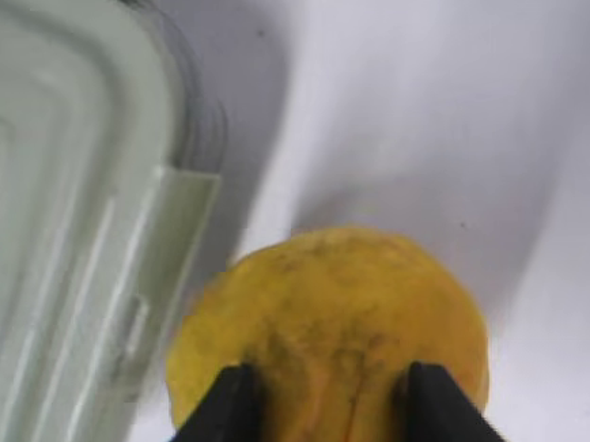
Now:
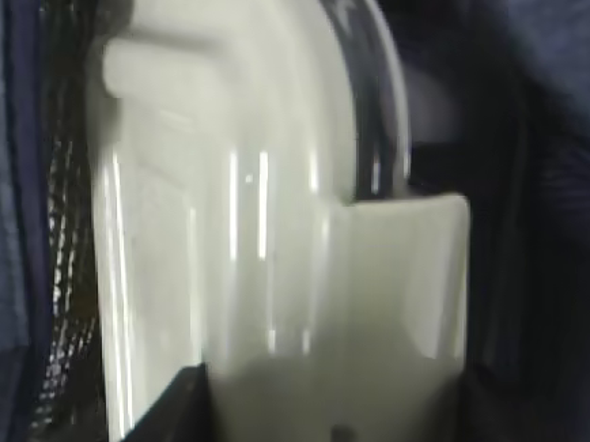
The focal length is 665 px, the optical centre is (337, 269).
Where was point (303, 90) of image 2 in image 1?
out of view
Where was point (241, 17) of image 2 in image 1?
out of view
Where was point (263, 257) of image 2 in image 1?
out of view
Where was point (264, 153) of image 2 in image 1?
out of view
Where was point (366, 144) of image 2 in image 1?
out of view
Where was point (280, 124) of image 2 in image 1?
out of view
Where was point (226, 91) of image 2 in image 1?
out of view
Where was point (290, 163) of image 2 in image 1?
out of view
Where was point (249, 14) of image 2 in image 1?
out of view
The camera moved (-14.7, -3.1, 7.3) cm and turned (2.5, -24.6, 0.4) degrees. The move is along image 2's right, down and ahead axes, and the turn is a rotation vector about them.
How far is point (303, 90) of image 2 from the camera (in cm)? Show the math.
In image 1: out of view, so can't triangulate
Depth by eye ≈ 8.6 cm
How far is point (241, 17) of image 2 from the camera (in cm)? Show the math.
In image 1: out of view, so can't triangulate
Depth by eye ≈ 9.3 cm
